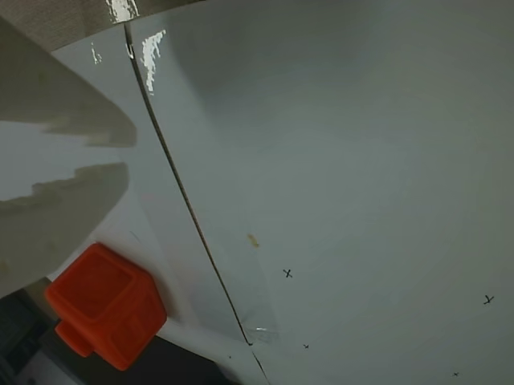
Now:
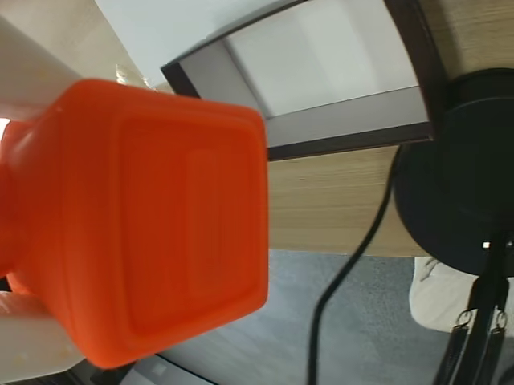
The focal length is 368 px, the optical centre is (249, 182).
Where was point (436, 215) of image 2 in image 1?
out of view
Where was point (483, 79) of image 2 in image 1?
out of view
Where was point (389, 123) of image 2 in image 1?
out of view
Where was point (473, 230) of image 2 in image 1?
out of view
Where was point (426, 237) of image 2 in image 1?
out of view
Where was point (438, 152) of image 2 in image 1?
out of view
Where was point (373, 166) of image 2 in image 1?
out of view
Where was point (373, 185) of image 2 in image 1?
out of view
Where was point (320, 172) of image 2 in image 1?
out of view
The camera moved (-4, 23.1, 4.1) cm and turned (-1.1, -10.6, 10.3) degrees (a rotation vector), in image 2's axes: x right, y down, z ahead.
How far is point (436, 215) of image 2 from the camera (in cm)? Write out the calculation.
Match in image 1: out of view, so can't triangulate
Depth by eye ≈ 23.0 cm
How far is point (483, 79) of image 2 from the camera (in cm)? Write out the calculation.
Match in image 1: out of view, so can't triangulate
Depth by eye ≈ 17.1 cm
